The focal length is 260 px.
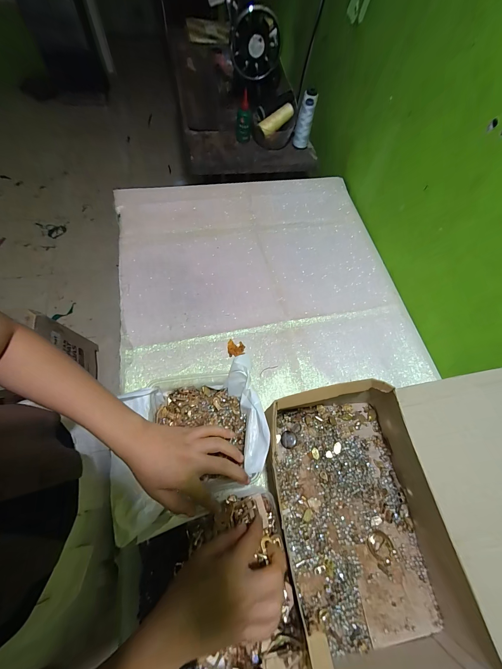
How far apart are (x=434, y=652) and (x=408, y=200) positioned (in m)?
0.709

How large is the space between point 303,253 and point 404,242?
0.698 ft

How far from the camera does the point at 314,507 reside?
0.403 m

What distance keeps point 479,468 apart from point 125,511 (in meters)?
0.458

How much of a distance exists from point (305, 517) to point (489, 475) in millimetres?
252

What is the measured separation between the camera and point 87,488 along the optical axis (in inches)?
12.77

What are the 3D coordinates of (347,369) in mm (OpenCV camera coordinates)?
(190, 69, 512)

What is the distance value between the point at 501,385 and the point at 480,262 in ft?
0.628

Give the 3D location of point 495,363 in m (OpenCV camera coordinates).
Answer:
(0.376, 0.045, 0.401)

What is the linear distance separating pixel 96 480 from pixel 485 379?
562 millimetres

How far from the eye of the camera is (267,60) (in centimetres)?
66.6

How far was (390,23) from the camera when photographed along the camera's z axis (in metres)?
0.498

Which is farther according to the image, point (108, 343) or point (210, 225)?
point (108, 343)

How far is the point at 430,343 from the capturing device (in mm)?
519

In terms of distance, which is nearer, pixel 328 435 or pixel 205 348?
pixel 328 435

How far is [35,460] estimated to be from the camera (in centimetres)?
25.5

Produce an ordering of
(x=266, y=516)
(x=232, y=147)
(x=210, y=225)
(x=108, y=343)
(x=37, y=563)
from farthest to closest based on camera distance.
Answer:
1. (x=108, y=343)
2. (x=232, y=147)
3. (x=210, y=225)
4. (x=266, y=516)
5. (x=37, y=563)

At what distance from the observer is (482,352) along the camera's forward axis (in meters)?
0.421

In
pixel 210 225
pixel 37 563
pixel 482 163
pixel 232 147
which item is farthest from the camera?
pixel 232 147

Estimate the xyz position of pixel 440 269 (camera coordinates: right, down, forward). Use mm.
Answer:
(353, -121, 485)

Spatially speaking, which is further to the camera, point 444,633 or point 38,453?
point 444,633

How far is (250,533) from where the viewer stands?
0.286m

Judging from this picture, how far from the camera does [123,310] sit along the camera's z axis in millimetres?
526
